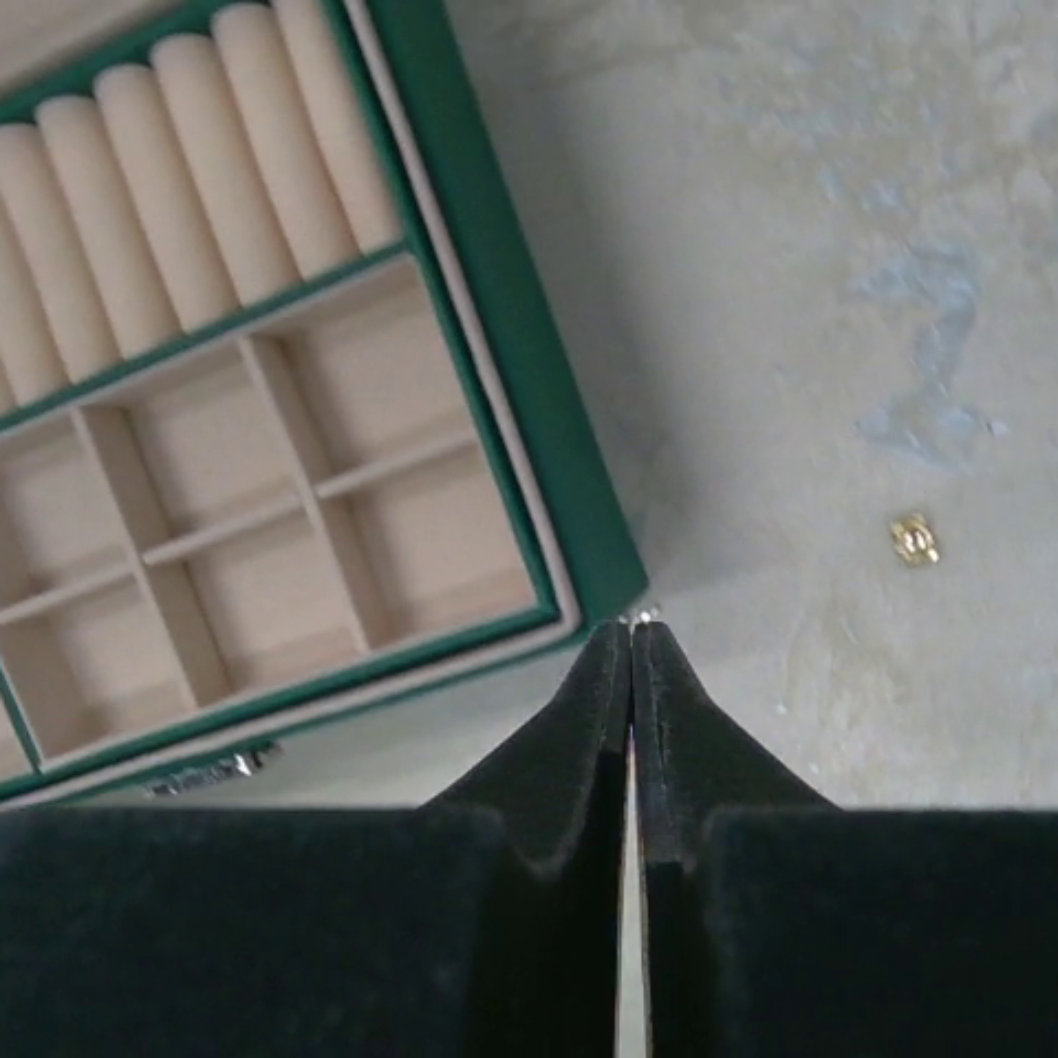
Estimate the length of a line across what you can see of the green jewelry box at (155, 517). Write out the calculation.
Actual size ~ 16.3 cm
Endpoints: (6, 98), (239, 752)
Size in the image = sqrt((239 - 6)**2 + (752 - 98)**2) = 694 px
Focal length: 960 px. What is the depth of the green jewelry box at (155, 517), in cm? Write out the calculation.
Depth = focal length * actual size / size in the image = 960 * 16.3 / 694 = 22.5 cm
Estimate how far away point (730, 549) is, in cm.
26.4
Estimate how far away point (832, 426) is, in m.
0.254
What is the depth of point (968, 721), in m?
0.259
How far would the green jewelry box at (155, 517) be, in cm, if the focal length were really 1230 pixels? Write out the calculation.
Depth = focal length * actual size / size in the image = 1230 * 16.3 / 694 = 28.9 cm
